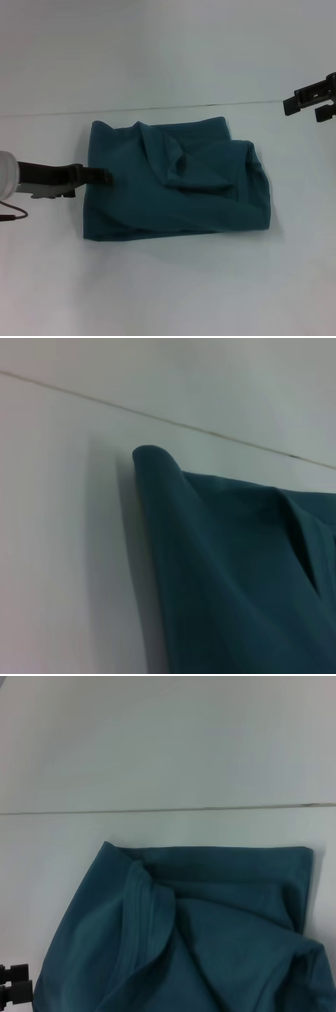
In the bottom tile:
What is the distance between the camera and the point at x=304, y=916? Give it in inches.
15
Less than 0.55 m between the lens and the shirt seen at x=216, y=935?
Yes
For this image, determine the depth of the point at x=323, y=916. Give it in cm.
37
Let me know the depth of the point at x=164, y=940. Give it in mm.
383
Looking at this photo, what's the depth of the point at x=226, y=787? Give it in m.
0.49
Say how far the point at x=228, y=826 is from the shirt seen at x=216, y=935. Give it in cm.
13
